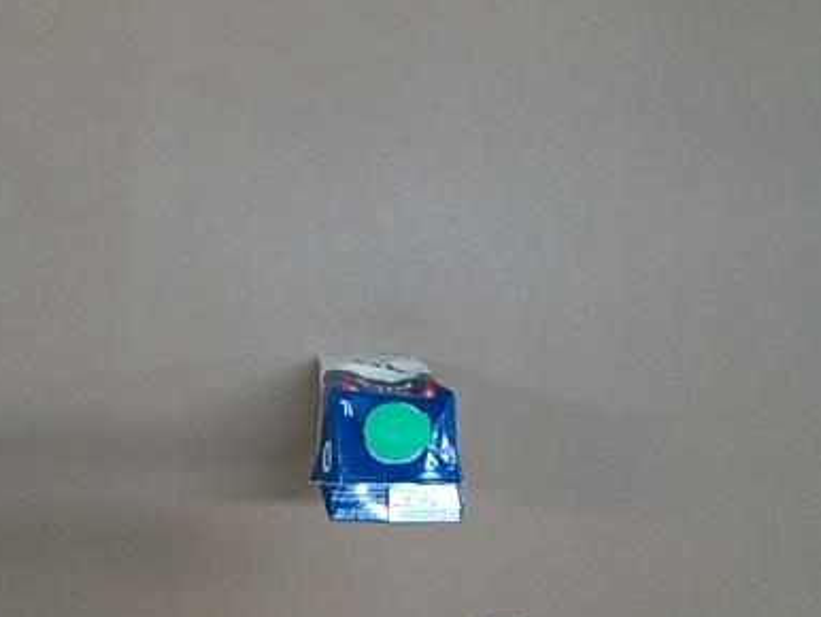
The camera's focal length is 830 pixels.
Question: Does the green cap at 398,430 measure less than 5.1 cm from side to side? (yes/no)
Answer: Yes.

